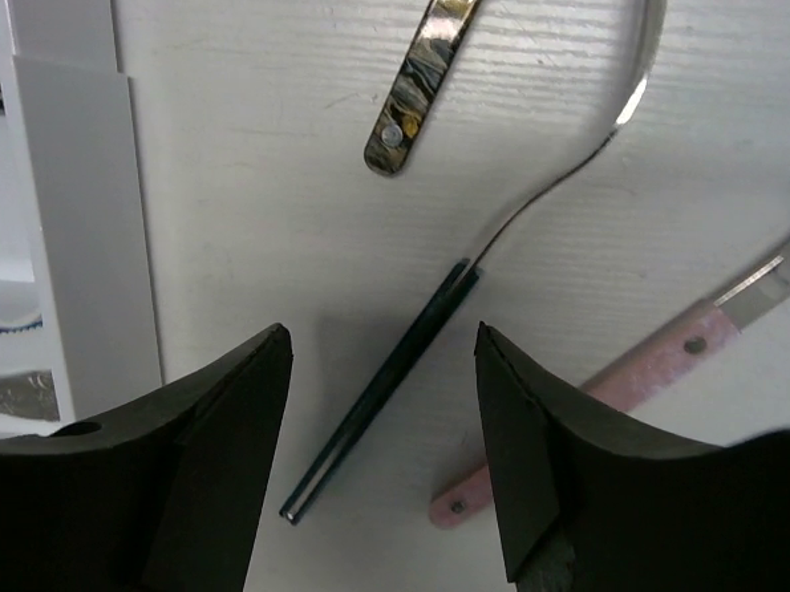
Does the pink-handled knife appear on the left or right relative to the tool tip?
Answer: Relative to the end effector, the pink-handled knife falls on the right.
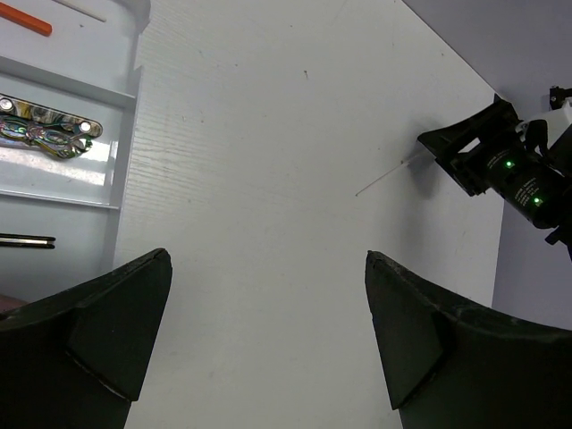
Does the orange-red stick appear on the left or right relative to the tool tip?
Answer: Relative to the end effector, the orange-red stick falls on the left.
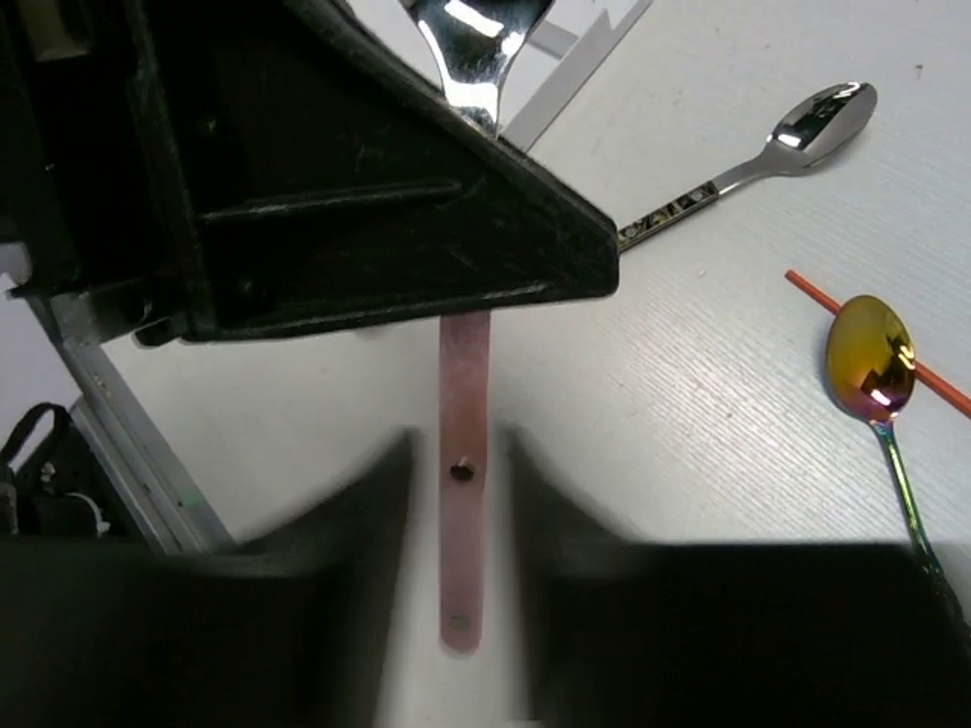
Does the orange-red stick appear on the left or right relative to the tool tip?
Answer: Relative to the end effector, the orange-red stick falls on the right.
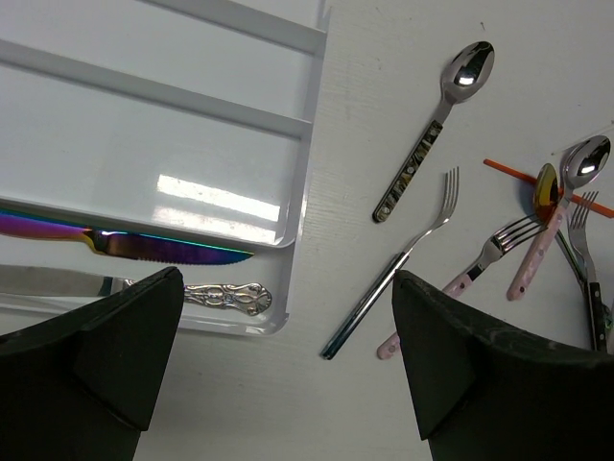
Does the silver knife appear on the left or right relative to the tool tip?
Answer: Relative to the end effector, the silver knife falls on the left.
